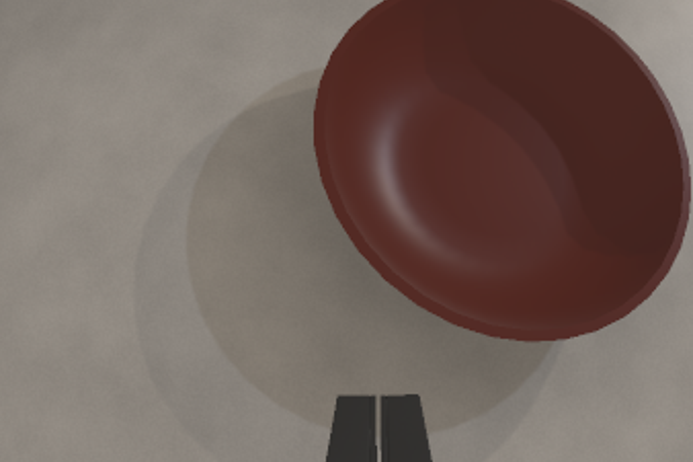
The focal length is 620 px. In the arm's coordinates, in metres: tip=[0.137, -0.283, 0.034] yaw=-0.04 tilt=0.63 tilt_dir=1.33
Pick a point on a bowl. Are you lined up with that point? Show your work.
Bowl: at (503, 159)
Where the gripper would land if it went straight down: (347, 439)
Gap right in the image ~ 0.048 m
Gap up in the image ~ 0.083 m
Image right, in the arm's axes = (cos(yaw), sin(yaw)) = (cos(-0.04), sin(-0.04)) = (0.999, -0.040)
Image up, in the arm's axes = (-sin(yaw), cos(yaw)) = (0.040, 0.999)
Move = gap right * image right + gap up * image up = 0.048 * (0.999, -0.040) + 0.083 * (0.040, 0.999) = (0.051, 0.081) m
Goal = tip + move = (0.137, -0.283) + (0.051, 0.081) = (0.188, -0.202) m
Distance to move = sqrt(0.051**2 + 0.081**2) = 0.096 m
Lined up (within 0.02 m)? 0.096 >= 0.02, so no
